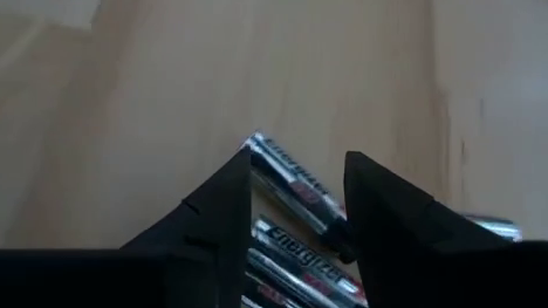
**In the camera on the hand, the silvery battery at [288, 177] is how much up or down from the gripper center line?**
Down: 0.8 cm

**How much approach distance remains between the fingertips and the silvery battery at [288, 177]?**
1.0 cm

